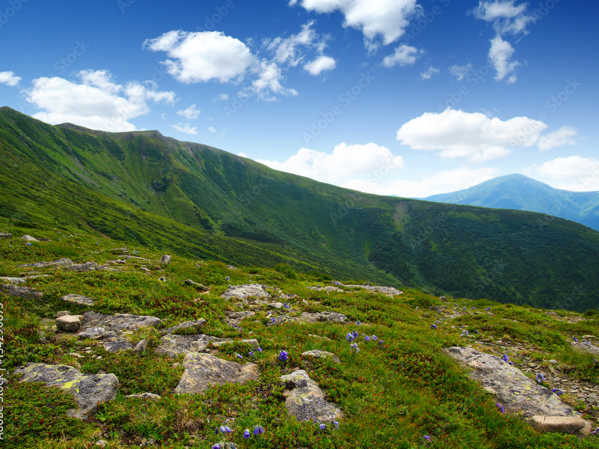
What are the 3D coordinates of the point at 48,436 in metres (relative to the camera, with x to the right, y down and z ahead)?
(-3.71, 3.15, 3.69)

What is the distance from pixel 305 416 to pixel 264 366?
73.0 inches

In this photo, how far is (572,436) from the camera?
17.9 ft

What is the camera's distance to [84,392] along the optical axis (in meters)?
4.65

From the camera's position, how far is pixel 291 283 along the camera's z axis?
17.6 metres

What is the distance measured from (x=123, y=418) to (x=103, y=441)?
0.60m

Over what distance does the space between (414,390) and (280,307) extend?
6.44 metres

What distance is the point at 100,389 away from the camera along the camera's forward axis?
15.8ft

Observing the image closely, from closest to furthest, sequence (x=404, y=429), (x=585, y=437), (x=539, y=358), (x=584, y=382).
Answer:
1. (x=404, y=429)
2. (x=585, y=437)
3. (x=584, y=382)
4. (x=539, y=358)

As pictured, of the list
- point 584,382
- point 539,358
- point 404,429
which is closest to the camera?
point 404,429

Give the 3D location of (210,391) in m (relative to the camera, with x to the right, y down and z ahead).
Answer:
(-1.84, 3.43, 5.18)

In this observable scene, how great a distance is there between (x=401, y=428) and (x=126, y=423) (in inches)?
191

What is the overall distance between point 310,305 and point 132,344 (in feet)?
25.7

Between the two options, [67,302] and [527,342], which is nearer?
[67,302]

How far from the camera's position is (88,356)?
5.88m

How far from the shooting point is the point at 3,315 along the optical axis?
6.48 metres

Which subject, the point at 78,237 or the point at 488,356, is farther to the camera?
the point at 78,237

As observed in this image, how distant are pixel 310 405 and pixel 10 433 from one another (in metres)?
4.66

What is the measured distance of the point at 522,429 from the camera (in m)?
5.65

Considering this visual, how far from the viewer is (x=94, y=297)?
29.1ft

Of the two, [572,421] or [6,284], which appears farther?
[6,284]

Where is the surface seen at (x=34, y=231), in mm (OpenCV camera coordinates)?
(-21283, 645, 20093)

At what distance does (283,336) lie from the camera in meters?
7.91
